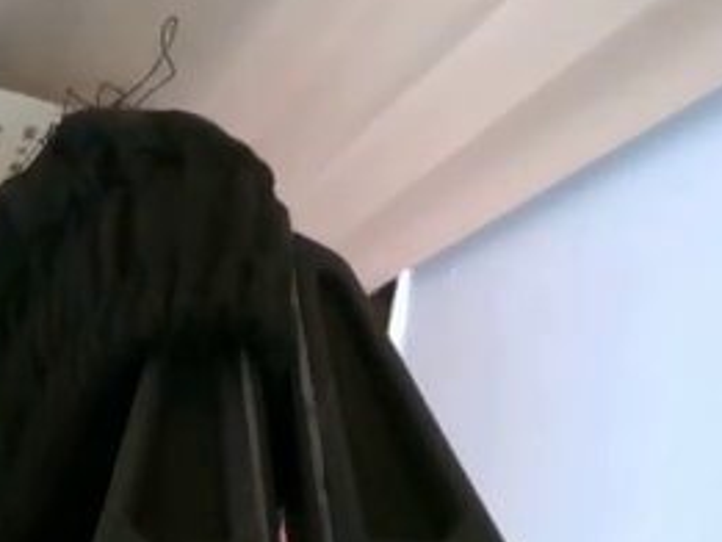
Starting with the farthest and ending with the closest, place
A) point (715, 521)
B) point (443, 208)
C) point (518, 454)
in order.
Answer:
point (443, 208) > point (518, 454) > point (715, 521)

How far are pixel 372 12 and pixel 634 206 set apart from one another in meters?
0.345

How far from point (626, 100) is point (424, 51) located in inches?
8.40

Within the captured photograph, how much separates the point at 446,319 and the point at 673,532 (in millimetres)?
488

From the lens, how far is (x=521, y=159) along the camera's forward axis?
1.112 m

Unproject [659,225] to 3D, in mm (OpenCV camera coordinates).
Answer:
(294, -45, 973)

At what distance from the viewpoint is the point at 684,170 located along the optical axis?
977mm

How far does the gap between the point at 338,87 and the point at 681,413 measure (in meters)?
0.510

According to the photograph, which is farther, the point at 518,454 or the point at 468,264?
the point at 468,264

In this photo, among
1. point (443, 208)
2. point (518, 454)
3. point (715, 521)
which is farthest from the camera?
point (443, 208)

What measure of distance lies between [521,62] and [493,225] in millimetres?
296

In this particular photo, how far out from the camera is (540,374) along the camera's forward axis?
1.024 metres

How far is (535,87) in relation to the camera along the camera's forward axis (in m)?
1.025

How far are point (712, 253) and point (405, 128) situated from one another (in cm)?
38.0

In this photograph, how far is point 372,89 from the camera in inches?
41.95

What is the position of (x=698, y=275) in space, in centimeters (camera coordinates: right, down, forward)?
(30.6, 0.5, 90.1)

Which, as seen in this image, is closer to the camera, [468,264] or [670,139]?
[670,139]

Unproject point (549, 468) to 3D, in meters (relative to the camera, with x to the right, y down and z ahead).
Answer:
(0.185, 0.200, 0.947)

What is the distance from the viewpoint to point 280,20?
98.6cm

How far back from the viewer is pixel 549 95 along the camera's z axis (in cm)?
103.6

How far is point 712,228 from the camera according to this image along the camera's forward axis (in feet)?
2.983

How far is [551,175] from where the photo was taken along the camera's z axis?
1.109 m
